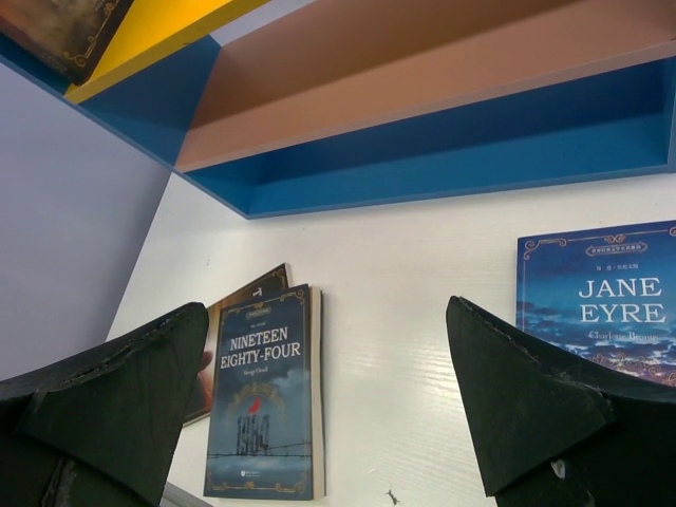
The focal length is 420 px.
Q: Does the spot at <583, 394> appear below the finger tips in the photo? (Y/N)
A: Y
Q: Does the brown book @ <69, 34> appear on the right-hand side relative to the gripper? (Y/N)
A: N
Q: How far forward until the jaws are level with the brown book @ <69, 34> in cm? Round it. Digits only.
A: 31
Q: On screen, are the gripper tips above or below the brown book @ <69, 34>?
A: below
